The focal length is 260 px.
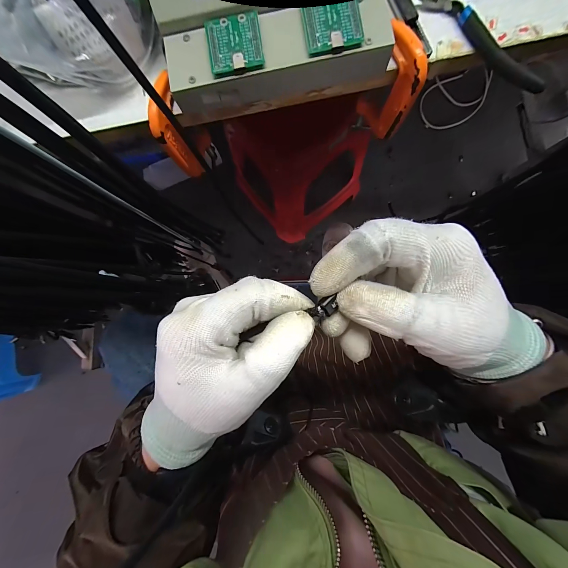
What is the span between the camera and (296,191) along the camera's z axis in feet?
2.398

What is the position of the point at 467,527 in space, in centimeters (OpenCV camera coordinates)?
(11.0, 14.5, 15.4)

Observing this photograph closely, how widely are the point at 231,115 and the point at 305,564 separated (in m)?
0.321

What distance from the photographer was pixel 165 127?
215 millimetres

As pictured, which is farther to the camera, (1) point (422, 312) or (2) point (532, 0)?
(2) point (532, 0)

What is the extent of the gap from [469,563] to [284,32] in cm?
30.6

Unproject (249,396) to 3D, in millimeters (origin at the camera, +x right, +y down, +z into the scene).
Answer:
(-16, 51, 116)

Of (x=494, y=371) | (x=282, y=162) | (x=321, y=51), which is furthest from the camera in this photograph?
(x=282, y=162)

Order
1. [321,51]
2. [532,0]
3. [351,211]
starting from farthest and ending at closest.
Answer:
[351,211] → [532,0] → [321,51]

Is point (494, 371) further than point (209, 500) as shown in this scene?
No

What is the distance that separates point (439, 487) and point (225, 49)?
1.135ft

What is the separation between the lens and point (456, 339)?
0.366ft

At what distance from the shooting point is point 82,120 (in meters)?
0.221

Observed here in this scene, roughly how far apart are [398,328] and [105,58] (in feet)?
0.937

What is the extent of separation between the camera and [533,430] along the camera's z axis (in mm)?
164

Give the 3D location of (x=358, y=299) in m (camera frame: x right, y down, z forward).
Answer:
(0.034, 0.007, 0.117)

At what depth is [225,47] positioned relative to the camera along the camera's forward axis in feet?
0.617

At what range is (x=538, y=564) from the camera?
0.442 feet

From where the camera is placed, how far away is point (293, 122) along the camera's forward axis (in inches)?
24.80

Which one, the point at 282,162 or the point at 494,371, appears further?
the point at 282,162

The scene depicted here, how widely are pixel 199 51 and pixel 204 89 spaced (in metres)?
0.026

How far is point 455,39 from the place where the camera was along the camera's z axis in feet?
0.684

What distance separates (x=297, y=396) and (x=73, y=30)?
1.410ft
